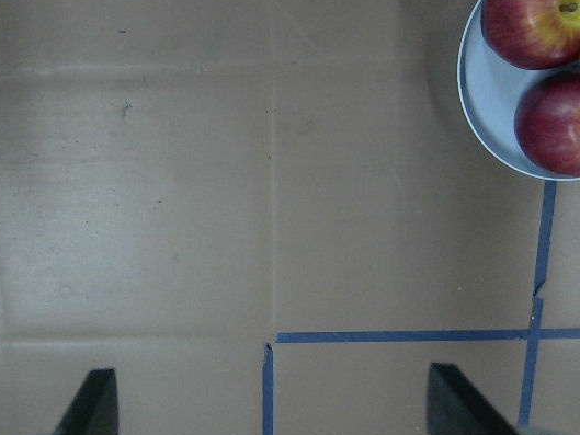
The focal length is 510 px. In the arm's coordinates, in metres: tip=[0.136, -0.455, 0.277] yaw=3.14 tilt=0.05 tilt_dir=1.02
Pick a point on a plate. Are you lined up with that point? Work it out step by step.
Plate: at (493, 86)
Spot straight below the gripper: (256, 217)
Gap right in the image ≈ 0.188 m
Gap up in the image ≈ 0.104 m
Image right, in the arm's axes = (cos(yaw), sin(yaw)) = (cos(3.14), sin(3.14)) = (-1.000, 0.002)
Image up, in the arm's axes = (-sin(yaw), cos(yaw)) = (-0.002, -1.000)
Move = gap right * image right + gap up * image up = 0.188 * (-1.000, 0.002) + 0.104 * (-0.002, -1.000) = (-0.188, -0.104) m
New position = tip + move = (0.136, -0.455) + (-0.188, -0.104) = (-0.052, -0.559) m
Length of the move = sqrt((-0.188)^2 + (-0.104)^2) = 0.215 m
Lined up (within 0.02 m)? 0.215 >= 0.02, so no
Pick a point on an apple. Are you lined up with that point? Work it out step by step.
Apple: at (530, 20)
Spot straight below the gripper: (256, 217)
Gap right in the image ≈ 0.181 m
Gap up in the image ≈ 0.142 m
Image right, in the arm's axes = (cos(yaw), sin(yaw)) = (cos(3.14), sin(3.14)) = (-1.000, 0.002)
Image up, in the arm's axes = (-sin(yaw), cos(yaw)) = (-0.002, -1.000)
Move = gap right * image right + gap up * image up = 0.181 * (-1.000, 0.002) + 0.142 * (-0.002, -1.000) = (-0.181, -0.142) m
New position = tip + move = (0.136, -0.455) + (-0.181, -0.142) = (-0.045, -0.597) m
Length of the move = sqrt((-0.181)^2 + (-0.142)^2) = 0.230 m
Lined up (within 0.02 m)? 0.230 >= 0.02, so no
